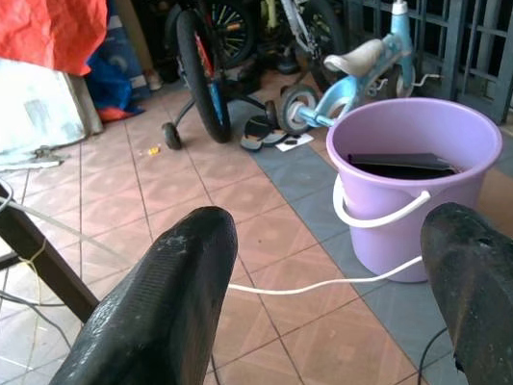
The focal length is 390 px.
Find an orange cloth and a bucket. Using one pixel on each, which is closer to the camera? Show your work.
Orange cloth: at (49, 13), depth ~ 145.2 cm
Bucket: at (383, 209), depth ~ 74.0 cm
Comparison: 74.0 < 145.2
Answer: bucket
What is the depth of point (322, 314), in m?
0.859
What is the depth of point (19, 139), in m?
1.572
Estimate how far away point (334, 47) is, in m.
1.409
